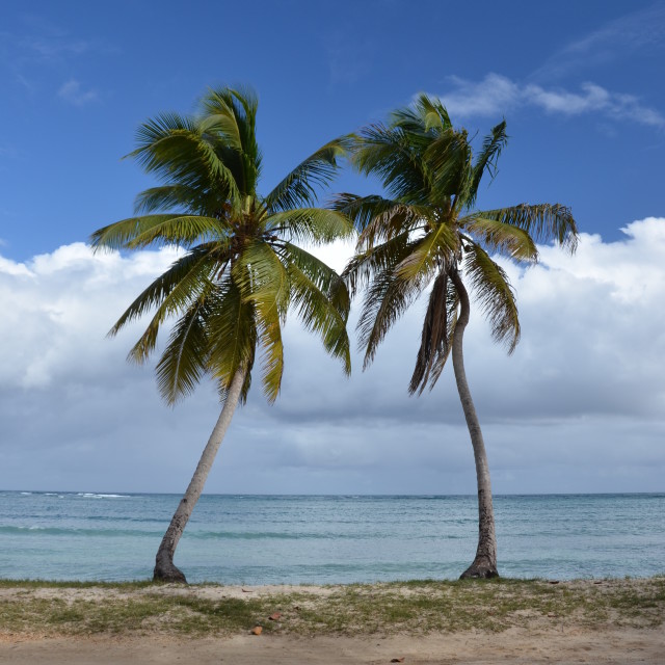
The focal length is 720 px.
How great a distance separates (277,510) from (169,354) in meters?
51.0

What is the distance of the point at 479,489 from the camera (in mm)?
14094

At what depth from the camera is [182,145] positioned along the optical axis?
1416 cm

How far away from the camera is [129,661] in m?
8.31

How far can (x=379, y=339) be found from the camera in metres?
15.1

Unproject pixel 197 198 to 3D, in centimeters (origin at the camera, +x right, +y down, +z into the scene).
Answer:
(-285, -283, 1519)

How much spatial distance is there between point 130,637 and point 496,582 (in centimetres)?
652

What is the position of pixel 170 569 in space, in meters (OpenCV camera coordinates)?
(-2.94, 4.32, 13.05)

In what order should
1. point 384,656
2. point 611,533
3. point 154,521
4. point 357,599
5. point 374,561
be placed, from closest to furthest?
point 384,656, point 357,599, point 374,561, point 611,533, point 154,521

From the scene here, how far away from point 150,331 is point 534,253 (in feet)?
25.6

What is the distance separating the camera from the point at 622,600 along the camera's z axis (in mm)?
10797

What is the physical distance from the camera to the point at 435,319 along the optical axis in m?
15.1

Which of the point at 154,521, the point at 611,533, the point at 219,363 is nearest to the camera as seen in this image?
the point at 219,363

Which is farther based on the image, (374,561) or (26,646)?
(374,561)

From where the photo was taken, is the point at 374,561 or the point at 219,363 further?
the point at 374,561

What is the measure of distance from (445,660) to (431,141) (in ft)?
35.1

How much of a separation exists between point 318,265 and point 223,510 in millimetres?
51714

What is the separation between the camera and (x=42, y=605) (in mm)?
10617

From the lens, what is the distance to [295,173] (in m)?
15.4

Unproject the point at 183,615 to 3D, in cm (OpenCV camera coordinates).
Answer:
(-211, 401, 1016)

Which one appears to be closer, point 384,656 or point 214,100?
point 384,656

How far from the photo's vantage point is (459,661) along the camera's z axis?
8.17 m

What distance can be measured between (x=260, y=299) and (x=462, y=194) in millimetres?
4890
